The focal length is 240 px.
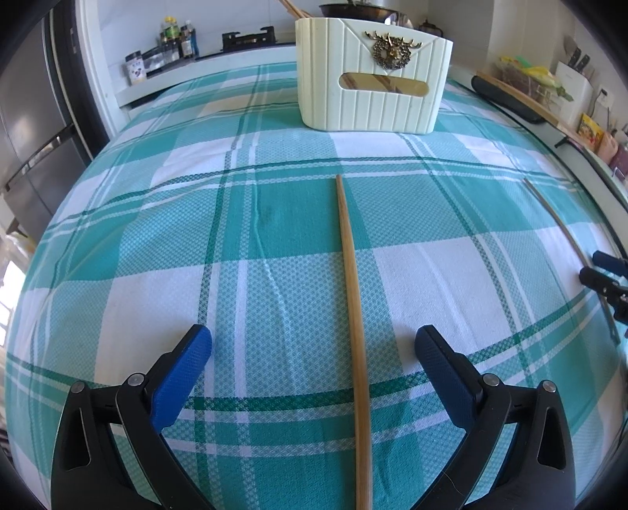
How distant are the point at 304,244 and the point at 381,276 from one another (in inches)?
1.88

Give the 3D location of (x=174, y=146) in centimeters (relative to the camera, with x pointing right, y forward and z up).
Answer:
(-16.0, 22.7, 13.2)

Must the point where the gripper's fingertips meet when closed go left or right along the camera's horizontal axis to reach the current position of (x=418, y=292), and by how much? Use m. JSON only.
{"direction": "right", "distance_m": 0.058}

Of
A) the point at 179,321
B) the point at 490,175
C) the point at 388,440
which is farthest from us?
the point at 490,175

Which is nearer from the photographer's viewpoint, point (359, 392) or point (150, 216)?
point (359, 392)

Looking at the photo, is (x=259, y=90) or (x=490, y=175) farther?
(x=259, y=90)

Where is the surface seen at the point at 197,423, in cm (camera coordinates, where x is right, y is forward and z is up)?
(-5.2, 8.3, -7.5)

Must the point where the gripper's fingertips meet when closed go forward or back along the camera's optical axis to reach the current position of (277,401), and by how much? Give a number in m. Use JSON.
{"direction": "back", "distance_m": 0.038}

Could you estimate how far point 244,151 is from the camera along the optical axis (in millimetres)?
203

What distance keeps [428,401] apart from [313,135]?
238 mm

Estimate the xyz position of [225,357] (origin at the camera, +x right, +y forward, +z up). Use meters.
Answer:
(-0.041, 0.103, -0.046)

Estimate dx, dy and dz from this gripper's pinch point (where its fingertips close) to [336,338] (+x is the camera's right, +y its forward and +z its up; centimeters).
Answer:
(1.2, -2.1, -0.2)

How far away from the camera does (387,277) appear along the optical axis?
0.419ft

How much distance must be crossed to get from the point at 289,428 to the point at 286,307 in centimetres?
5.9

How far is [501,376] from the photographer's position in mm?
89

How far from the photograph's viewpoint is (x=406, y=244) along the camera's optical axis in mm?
141

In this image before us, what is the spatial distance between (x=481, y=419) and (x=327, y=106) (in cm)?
25.4

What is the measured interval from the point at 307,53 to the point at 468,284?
0.232 metres

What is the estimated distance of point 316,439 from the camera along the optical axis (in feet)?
0.268

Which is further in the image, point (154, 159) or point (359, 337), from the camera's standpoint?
point (154, 159)

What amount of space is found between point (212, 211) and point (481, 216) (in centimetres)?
20.5

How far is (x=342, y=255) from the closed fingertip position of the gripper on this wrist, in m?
0.042

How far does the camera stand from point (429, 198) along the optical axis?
16.6cm

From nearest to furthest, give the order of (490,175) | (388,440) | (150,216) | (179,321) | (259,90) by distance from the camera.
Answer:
(388,440), (179,321), (150,216), (490,175), (259,90)

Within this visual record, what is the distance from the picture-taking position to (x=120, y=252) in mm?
140

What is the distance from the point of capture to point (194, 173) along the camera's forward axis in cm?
18.8

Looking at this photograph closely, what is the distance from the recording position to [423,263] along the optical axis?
13.2cm
